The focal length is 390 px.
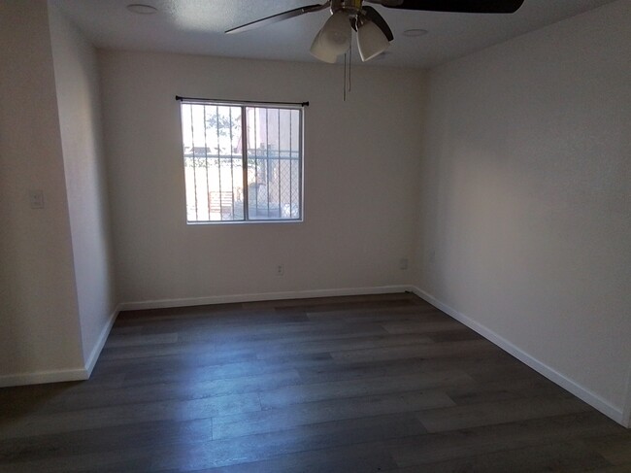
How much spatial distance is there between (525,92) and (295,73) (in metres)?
2.02

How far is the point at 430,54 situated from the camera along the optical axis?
11.2 ft

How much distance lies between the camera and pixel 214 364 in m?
2.81

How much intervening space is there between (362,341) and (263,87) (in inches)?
97.8

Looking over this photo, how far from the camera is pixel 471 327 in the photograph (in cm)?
347

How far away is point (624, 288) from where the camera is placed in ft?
7.14

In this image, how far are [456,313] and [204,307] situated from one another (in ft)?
8.03

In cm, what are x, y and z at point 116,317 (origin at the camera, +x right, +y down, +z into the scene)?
(-183, 74, 359)

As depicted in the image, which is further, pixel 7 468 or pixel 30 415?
pixel 30 415

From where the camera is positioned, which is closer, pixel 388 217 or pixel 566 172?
pixel 566 172

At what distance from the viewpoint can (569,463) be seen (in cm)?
191

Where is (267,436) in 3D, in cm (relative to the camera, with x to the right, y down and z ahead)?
(-26, 106, 207)

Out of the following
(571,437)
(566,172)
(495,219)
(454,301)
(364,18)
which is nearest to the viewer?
(364,18)

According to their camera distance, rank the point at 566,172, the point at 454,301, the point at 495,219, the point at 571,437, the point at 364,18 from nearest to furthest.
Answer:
the point at 364,18
the point at 571,437
the point at 566,172
the point at 495,219
the point at 454,301

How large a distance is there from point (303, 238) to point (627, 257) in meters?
2.67

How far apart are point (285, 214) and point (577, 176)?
255cm

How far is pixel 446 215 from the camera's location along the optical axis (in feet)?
12.4

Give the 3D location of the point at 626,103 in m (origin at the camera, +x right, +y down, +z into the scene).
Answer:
(1.71, -0.73, 2.14)

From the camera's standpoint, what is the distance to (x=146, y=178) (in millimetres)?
3596

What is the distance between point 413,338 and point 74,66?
325cm

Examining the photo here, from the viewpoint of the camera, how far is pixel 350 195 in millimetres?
4105

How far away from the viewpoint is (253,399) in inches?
94.1

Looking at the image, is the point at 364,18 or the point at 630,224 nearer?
the point at 364,18
